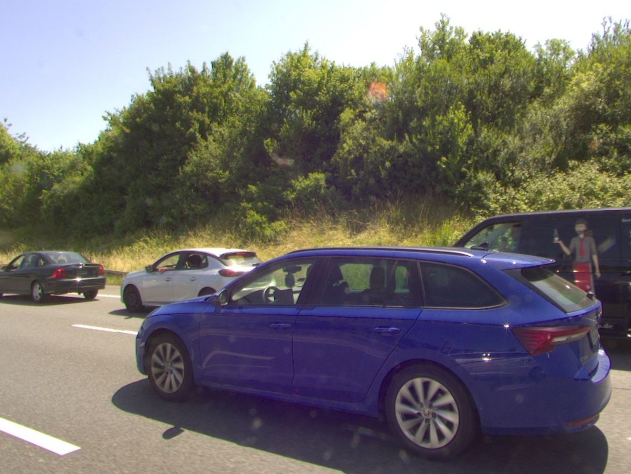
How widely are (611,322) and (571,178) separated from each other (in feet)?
51.5

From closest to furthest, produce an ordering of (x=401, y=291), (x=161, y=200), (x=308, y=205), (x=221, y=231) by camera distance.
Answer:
(x=401, y=291) → (x=308, y=205) → (x=221, y=231) → (x=161, y=200)

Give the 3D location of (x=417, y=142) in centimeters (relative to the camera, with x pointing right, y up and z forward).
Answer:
(455, 404, 2240)

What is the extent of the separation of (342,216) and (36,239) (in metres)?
26.2

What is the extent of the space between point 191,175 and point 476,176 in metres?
16.4

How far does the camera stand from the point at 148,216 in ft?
102

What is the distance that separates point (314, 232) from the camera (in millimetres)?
23153

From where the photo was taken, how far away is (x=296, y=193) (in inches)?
997

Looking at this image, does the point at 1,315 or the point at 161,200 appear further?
the point at 161,200

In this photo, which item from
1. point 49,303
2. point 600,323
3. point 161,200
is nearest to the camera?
point 600,323

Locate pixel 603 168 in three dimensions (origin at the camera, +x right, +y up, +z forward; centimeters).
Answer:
(1078, 246, 1856)

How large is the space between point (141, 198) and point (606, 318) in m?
31.1

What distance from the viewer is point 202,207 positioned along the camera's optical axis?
27.9m

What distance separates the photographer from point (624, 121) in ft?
65.3

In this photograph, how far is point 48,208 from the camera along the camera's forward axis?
117ft

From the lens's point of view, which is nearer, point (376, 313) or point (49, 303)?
point (376, 313)

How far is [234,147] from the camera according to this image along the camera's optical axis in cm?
3109

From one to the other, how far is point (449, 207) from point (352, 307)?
18363 millimetres

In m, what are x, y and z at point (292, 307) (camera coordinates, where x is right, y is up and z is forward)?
(-0.19, -0.56, 4.19)

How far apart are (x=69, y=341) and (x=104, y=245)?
2206 cm

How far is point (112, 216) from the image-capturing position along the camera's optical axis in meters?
33.0

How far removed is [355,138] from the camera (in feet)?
83.5
